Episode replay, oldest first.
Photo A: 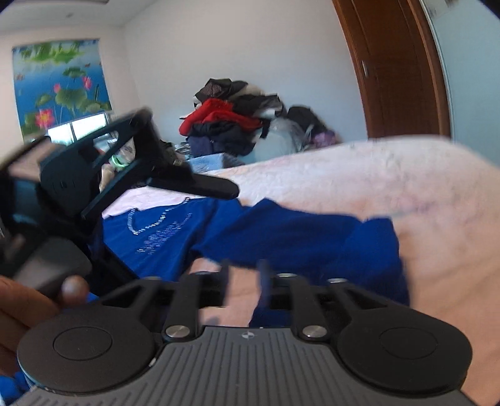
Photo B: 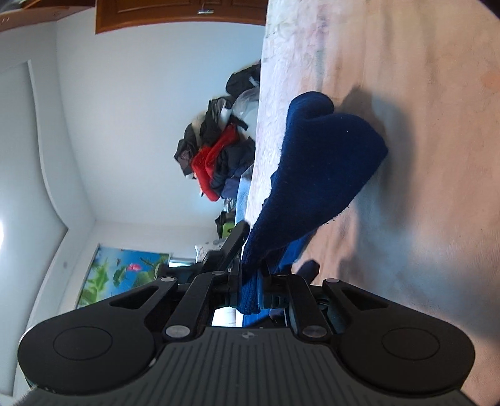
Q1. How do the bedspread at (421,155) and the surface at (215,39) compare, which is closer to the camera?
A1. bedspread at (421,155)

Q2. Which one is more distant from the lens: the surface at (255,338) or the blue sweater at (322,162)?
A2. blue sweater at (322,162)

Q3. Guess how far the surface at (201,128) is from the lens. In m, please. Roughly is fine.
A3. 2.0

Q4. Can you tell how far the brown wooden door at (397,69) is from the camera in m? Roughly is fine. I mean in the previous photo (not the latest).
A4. 1.5

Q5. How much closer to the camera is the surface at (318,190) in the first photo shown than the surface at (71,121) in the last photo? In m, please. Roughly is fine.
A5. 1.7

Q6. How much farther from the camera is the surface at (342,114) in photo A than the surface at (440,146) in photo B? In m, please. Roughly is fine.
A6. 1.9

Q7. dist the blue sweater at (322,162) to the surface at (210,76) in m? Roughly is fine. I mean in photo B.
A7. 2.2

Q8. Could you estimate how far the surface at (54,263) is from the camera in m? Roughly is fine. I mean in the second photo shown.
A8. 2.1

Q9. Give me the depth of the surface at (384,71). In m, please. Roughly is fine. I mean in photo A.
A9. 1.6

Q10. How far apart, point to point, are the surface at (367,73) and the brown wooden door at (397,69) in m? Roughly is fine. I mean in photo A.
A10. 0.3

